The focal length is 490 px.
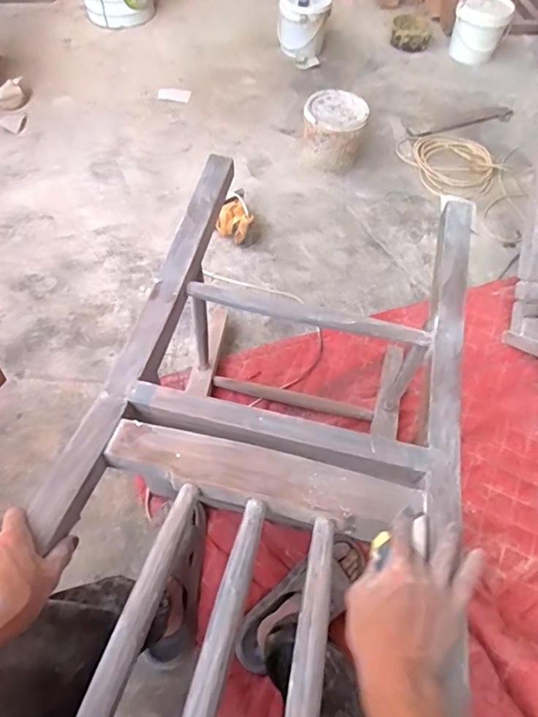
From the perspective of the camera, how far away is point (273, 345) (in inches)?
47.92

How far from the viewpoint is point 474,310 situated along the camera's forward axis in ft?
4.300

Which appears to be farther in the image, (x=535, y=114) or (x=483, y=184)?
(x=535, y=114)

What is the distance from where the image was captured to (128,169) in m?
1.601

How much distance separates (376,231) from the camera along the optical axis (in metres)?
1.472

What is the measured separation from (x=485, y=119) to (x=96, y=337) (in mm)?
1581

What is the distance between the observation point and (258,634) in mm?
875

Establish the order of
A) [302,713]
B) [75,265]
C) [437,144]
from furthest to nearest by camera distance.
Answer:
[437,144] > [75,265] > [302,713]

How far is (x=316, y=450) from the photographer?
58.9cm

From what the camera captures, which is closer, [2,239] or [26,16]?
[2,239]

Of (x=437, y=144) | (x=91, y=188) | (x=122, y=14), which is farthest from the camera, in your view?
(x=122, y=14)

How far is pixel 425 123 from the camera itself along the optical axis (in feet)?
5.747

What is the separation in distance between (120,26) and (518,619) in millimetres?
2314

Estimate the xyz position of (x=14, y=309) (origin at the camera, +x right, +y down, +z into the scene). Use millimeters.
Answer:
(-665, -127, 1279)

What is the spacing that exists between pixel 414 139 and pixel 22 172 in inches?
51.19

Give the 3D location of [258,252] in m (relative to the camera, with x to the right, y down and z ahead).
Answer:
(-0.030, -0.303, 1.393)

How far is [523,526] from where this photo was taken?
3.413 ft

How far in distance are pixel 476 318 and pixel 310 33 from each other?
4.173ft

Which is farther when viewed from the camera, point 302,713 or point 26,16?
point 26,16

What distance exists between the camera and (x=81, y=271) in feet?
4.418

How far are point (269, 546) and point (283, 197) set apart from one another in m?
0.995

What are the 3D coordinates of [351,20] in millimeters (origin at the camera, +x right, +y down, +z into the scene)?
(338, -1393, 2014)

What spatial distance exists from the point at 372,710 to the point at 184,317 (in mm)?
991
